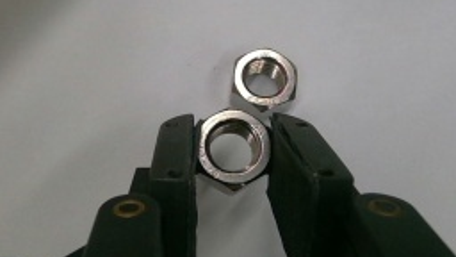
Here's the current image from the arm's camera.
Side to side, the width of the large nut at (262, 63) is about 2.1 cm.
